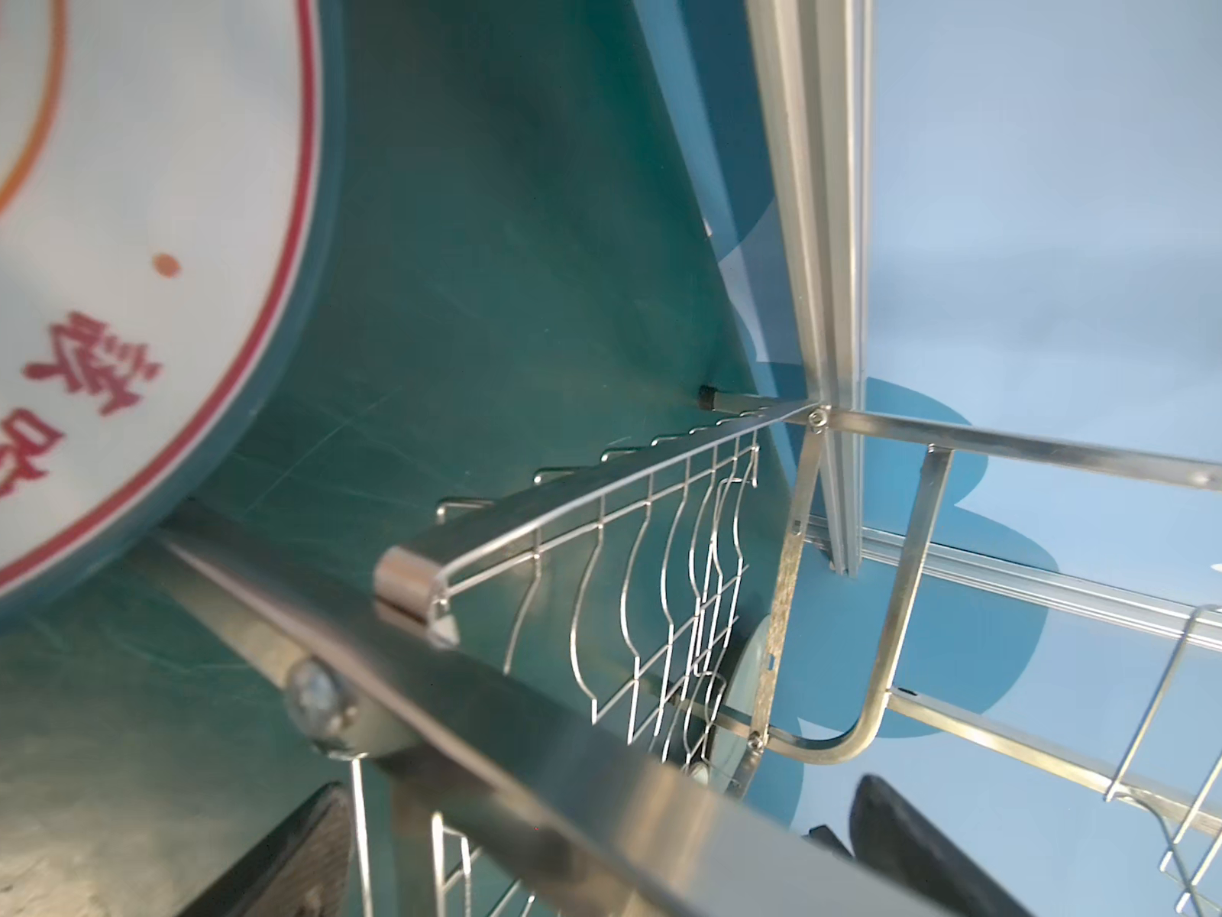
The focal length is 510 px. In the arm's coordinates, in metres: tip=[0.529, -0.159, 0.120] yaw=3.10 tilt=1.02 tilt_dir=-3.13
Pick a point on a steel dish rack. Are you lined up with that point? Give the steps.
Steel dish rack: pixel (492, 842)
Going straight down, the gripper lands at: (299, 614)
Gap right in the image: about -0.025 m (as if seen from straight overhead; perspective puts the point's pixel right of the landing spot)
Gap up in the image: about 0.016 m (as if seen from straight overhead; perspective puts the point's pixel below the landing spot)
Image right, in the arm's axes = (cos(yaw), sin(yaw)) = (cos(3.10), sin(3.10)) = (-0.999, 0.042)
Image up, in the arm's axes = (-sin(yaw), cos(yaw)) = (-0.042, -0.999)
Move = gap right * image right + gap up * image up = -0.025 * (-0.999, 0.042) + 0.016 * (-0.042, -0.999) = (0.024, -0.017) m
Goal = tip + move = (0.529, -0.159) + (0.024, -0.017) = (0.553, -0.176) m
Distance to move = sqrt(0.024^2 + (-0.017)^2) = 0.029 m
Lined up (within 0.02 m)? 0.029 >= 0.02, so no
